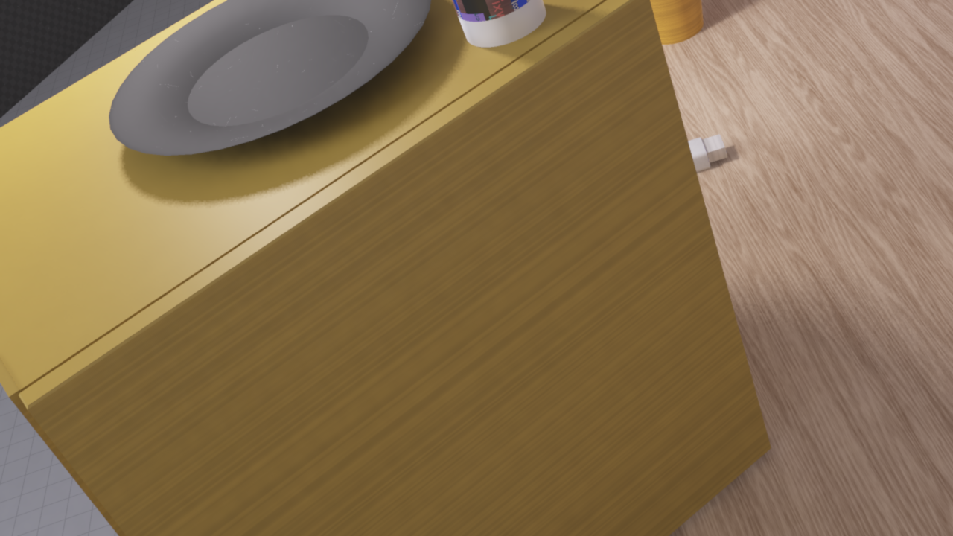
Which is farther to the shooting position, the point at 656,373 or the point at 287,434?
the point at 656,373

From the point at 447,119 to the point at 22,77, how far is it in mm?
3221

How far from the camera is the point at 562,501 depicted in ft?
2.366

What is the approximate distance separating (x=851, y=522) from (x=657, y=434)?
0.133m

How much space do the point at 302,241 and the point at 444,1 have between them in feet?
0.630

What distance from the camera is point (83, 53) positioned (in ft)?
11.883

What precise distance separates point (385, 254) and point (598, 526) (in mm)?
259

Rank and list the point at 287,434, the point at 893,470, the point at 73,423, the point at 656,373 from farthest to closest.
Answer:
the point at 893,470 > the point at 656,373 > the point at 287,434 > the point at 73,423

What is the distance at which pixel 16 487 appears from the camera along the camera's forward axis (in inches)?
84.67

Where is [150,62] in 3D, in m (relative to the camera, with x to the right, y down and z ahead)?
(-0.187, -0.118, 0.711)

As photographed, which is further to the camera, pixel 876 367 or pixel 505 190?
pixel 876 367

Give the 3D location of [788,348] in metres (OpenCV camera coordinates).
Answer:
(0.224, 0.058, 0.885)

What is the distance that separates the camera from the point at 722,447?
78.8 centimetres

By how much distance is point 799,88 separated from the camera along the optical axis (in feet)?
3.698

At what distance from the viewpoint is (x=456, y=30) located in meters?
0.648

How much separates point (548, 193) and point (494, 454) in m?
0.150

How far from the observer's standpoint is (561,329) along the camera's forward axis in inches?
26.31

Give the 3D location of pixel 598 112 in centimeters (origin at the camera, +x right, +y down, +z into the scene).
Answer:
(6.2, -7.9, 62.6)

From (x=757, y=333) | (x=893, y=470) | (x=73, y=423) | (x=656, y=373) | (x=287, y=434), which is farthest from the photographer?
(x=757, y=333)

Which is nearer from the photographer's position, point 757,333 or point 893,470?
point 893,470

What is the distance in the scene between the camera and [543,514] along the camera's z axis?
71.6 centimetres

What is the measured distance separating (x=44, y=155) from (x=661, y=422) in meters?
0.391

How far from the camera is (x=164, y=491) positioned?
22.25 inches
